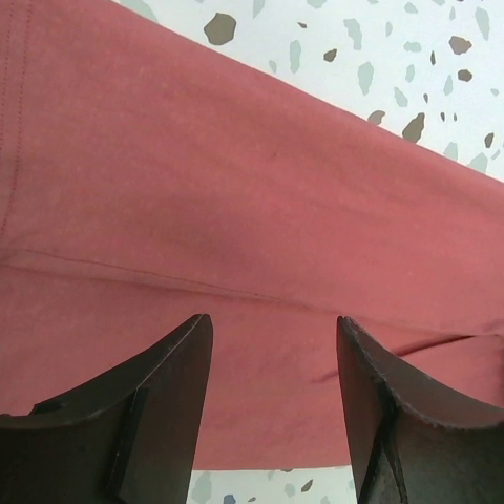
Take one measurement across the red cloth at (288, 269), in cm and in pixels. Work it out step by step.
Real size ≈ 24.0 cm
Edges: (288, 86), (288, 466)
Size in pixels = 466 − 86 = 380 px
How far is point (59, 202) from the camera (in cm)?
19.4
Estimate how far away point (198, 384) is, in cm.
12.5
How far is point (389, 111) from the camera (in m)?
0.27
